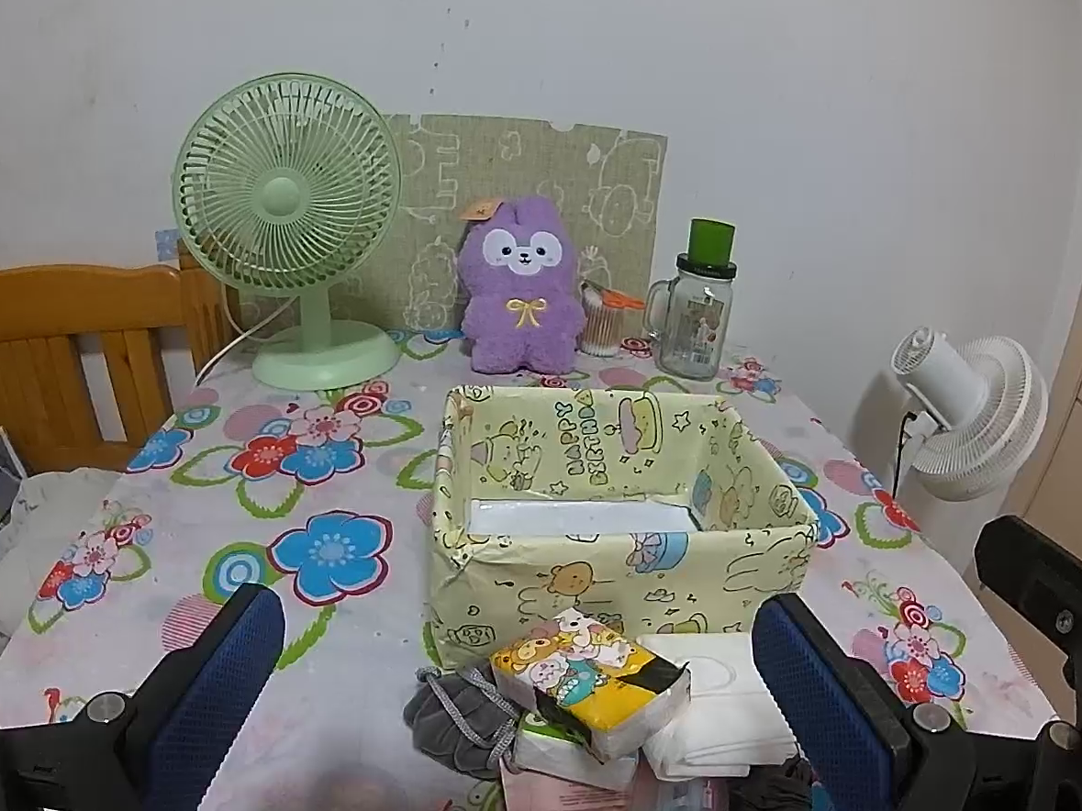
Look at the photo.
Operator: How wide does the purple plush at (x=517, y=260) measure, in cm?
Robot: Probably around 12.3 centimetres.
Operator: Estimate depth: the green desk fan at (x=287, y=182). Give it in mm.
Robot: The camera is 420 millimetres from the green desk fan at (x=287, y=182).
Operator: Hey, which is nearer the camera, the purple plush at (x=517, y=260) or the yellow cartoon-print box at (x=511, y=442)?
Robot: The yellow cartoon-print box, it seems.
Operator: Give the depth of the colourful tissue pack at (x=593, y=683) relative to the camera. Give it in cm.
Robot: The camera is 20.2 centimetres from the colourful tissue pack at (x=593, y=683).
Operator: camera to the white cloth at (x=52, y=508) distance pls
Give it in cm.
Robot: Close to 48.2 centimetres.
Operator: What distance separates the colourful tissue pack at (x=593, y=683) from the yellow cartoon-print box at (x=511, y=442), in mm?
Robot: Around 200 millimetres, point to point.
